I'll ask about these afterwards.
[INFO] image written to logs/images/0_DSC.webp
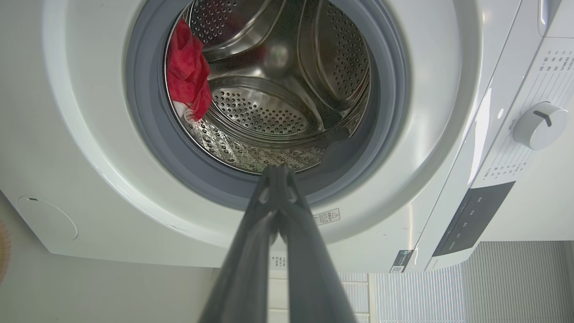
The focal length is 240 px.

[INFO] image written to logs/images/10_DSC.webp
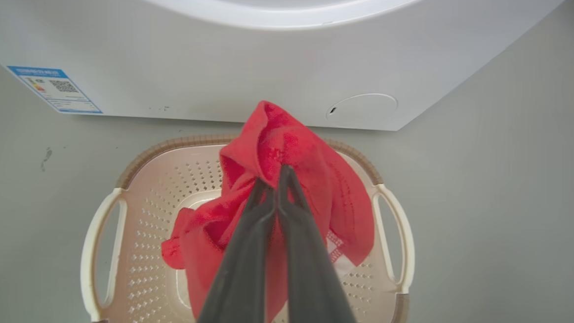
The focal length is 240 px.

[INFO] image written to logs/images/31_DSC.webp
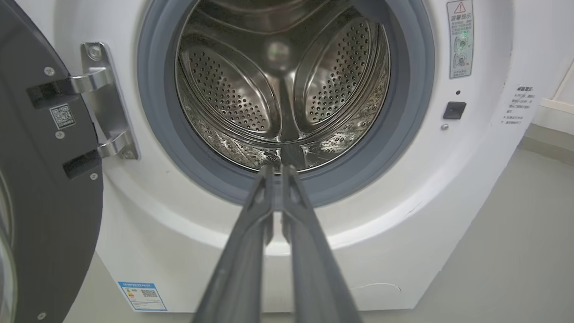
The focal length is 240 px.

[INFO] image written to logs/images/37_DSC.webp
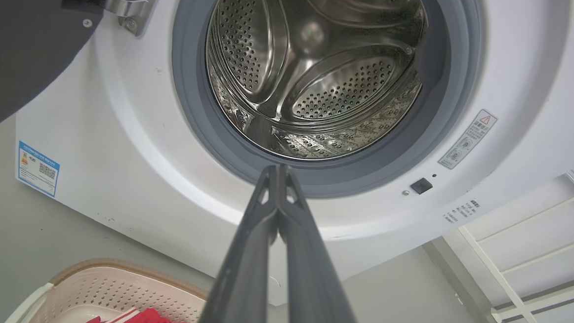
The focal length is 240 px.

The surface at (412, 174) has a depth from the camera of 34 cm.
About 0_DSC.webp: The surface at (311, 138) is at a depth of 74 cm.
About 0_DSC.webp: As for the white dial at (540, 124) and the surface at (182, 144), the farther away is the surface at (182, 144).
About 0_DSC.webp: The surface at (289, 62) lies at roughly 62 cm from the camera.
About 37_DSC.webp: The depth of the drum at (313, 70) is 63 cm.
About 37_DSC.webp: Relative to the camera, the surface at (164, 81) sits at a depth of 29 cm.
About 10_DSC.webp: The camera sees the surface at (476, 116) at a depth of 58 cm.
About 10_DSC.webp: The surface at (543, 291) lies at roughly 45 cm from the camera.
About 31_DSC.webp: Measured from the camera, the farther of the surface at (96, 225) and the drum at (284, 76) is the drum at (284, 76).
